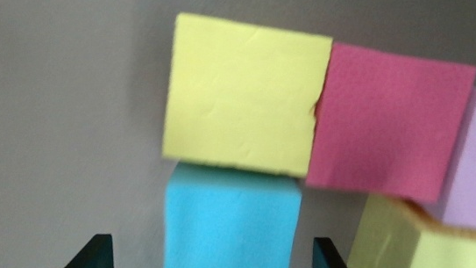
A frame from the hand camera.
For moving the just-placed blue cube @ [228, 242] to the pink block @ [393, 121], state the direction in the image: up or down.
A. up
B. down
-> A
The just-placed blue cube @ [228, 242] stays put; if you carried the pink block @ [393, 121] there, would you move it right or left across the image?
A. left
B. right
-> A
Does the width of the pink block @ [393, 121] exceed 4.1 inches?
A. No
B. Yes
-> A
